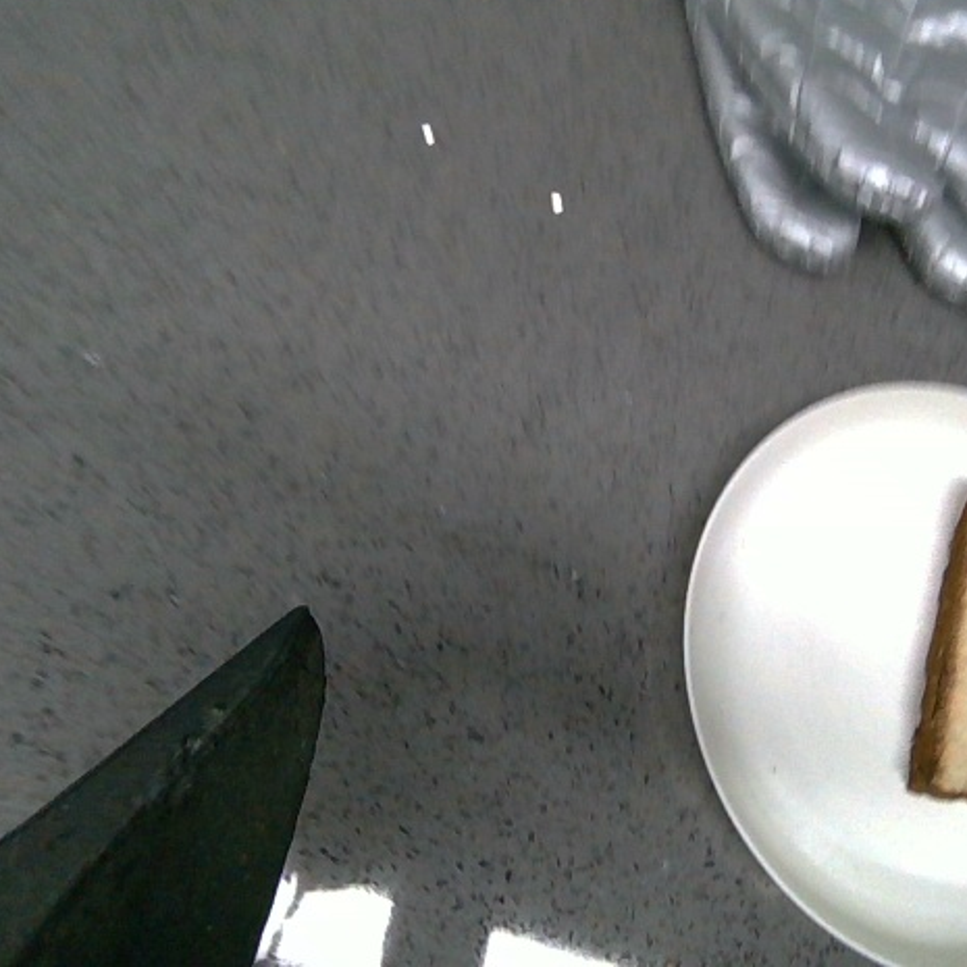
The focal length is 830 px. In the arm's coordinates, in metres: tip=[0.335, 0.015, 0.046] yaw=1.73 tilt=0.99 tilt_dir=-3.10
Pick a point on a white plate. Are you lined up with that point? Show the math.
White plate: at (820, 560)
Spot straight below the gripper: (512, 778)
Error right in the image ≈ 0.102 m
Error up in the image ≈ 0.074 m
Image right, in the arm's axes = (cos(yaw), sin(yaw)) = (cos(1.73), sin(1.73)) = (-0.159, 0.987)
Image up, in the arm's axes = (-sin(yaw), cos(yaw)) = (-0.987, -0.159)
Move = error right × image right + error up × image up = 0.102 × (-0.159, 0.987) + 0.074 × (-0.987, -0.159) = (-0.089, 0.089) m
Goal = tip + move = (0.335, 0.015) + (-0.089, 0.089) = (0.246, 0.104) m
Distance to move = √((-0.089)² + 0.089²) = 0.126 m
Lined up (within 0.02 m)? 0.126 ≥ 0.02, so no
